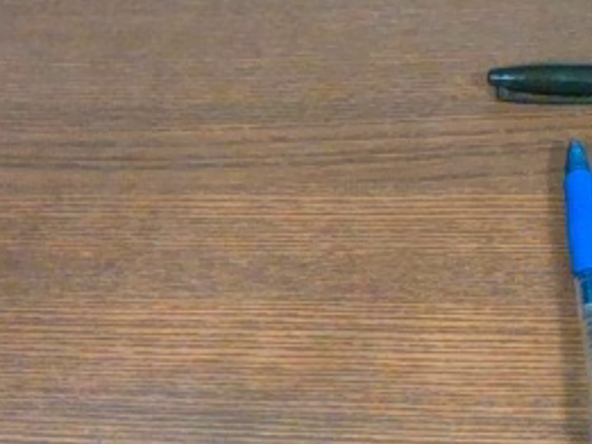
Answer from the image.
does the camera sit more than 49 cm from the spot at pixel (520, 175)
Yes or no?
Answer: No.
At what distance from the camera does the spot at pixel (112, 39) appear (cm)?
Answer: 34.3 cm.
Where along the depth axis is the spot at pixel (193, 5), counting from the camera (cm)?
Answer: 34.8 cm.
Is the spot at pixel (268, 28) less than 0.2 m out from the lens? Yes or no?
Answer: No.
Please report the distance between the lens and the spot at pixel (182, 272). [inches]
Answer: 10.3 in.
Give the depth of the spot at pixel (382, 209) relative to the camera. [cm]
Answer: 26.0 cm.
